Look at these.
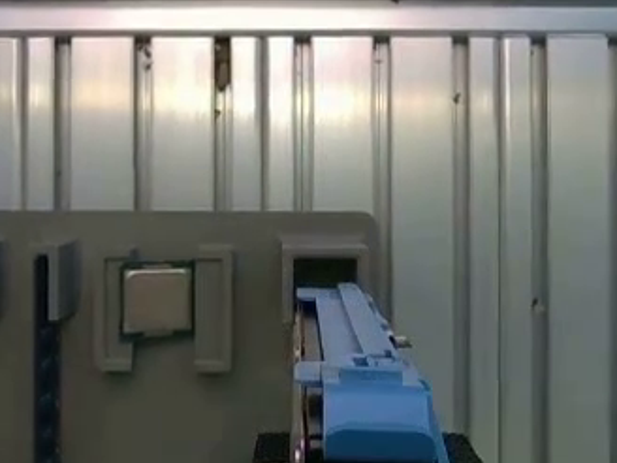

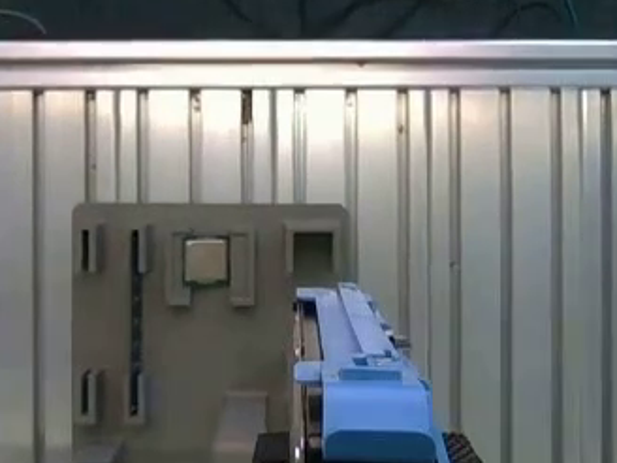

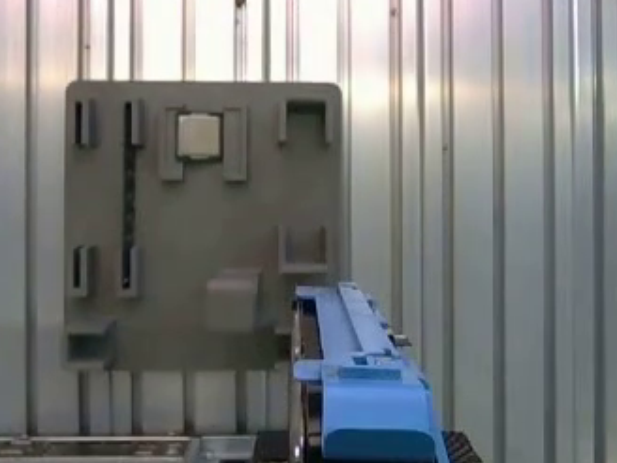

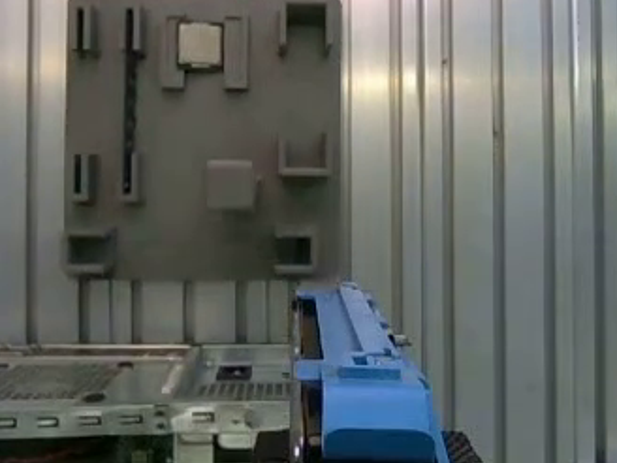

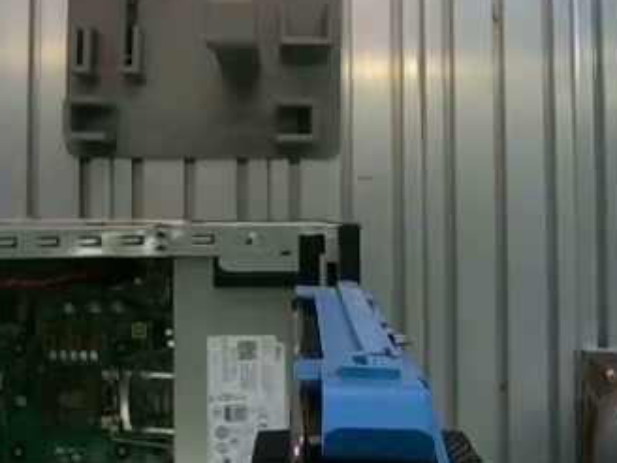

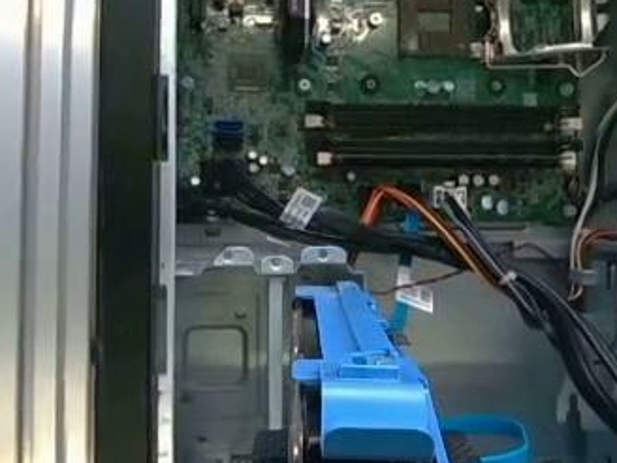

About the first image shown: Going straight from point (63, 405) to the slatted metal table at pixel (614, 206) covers 293 millimetres.
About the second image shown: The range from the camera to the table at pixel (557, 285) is 581 millimetres.
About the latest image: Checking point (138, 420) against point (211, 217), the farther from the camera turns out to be point (211, 217).
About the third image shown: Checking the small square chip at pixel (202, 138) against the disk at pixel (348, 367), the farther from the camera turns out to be the small square chip.
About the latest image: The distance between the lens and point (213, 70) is 420 millimetres.
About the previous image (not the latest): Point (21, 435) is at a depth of 551 millimetres.
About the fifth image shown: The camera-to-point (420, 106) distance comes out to 574 millimetres.
